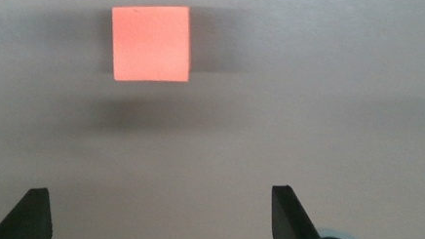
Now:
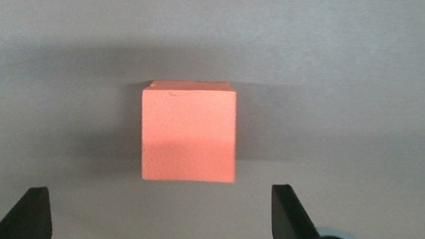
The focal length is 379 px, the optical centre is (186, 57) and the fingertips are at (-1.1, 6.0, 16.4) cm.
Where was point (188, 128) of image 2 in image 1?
[150, 37]
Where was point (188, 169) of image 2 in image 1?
[151, 71]
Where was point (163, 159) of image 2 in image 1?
[131, 63]
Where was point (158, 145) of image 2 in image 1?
[126, 52]
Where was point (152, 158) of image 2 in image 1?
[122, 62]
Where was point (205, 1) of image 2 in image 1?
out of view
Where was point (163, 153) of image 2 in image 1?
[130, 58]
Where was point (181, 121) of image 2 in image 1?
[144, 32]
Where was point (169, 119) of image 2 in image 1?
[134, 30]
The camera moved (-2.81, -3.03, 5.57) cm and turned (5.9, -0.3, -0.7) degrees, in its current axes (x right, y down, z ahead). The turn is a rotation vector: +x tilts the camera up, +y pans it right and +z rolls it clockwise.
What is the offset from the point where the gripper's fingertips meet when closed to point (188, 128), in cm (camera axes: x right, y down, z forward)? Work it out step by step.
Match in image 1: (150, 37)
Lens distortion: small
Without the rotation = (150, 37) rotated by (-5.9, 0.3, 0.7) degrees = (152, 76)
Disparity in y = 76 − 128 = -52 px
Pixels from centre = 76 − 57 = 19 px
Depth = (focal length × move down − pixels from centre × move ahead) ÷ disparity = (379 × (-3.03) − 19 × 5.57) ÷ (-52) = (-1148.37 − 105.83) ÷ (-52) = -1254.2 ÷ (-52) = 24.1 cm
Right of the camera = (x − centre x) × depth ÷ focal length = (188 − 186) × 24.1 ÷ 379 = 0.1 cm
Down from the camera = (y − centre y) × depth ÷ focal length = (128 − 57) × 24.1 ÷ 379 = 4.5 cm
From the fingertips = (right, down, depth) − fingertips = (0.1, 4.5, 24.1) − (-1.1, 6.0, 16.4) = (1.2, -1.5, 7.7) cm
Between the fingers? no
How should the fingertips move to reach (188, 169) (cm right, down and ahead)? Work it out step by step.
Match in image 1: (151, 71)
Lens distortion: small
Without the rotation = (151, 71) rotated by (-5.9, 0.3, 0.7) degrees = (152, 110)
Disparity in y = 110 − 169 = -59 px
Pixels from centre = 110 − 57 = 53 px
Depth = (focal length × move down − pixels from centre × move ahead) ÷ disparity = (379 × (-3.03) − 53 × 5.57) ÷ (-59) = (-1148.37 − 295.21) ÷ (-59) = -1443.58 ÷ (-59) = 24.5 cm
Right of the camera = (x − centre x) × depth ÷ focal length = (188 − 186) × 24.5 ÷ 379 = 0.1 cm
Down from the camera = (y − centre y) × depth ÷ focal length = (169 − 57) × 24.5 ÷ 379 = 7.2 cm
From the fingertips = (right, down, depth) − fingertips = (0.1, 7.2, 24.5) − (-1.1, 6.0, 16.4) = (1.2, 1.2, 8.1) cm
Between the fingers? no
